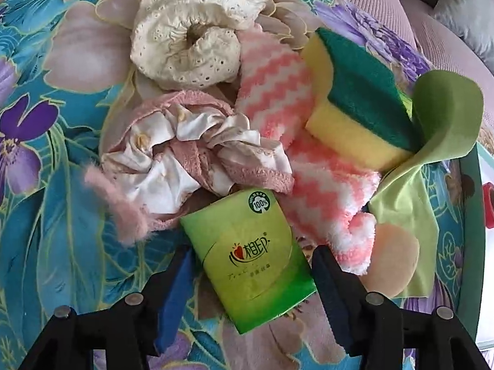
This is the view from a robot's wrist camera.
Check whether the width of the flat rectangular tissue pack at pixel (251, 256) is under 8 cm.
yes
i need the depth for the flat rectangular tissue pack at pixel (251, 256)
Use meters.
The distance from the camera to the flat rectangular tissue pack at pixel (251, 256) is 0.113 m.
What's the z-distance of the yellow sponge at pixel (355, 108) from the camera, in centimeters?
The yellow sponge at pixel (355, 108) lies at roughly 11.3 cm from the camera.
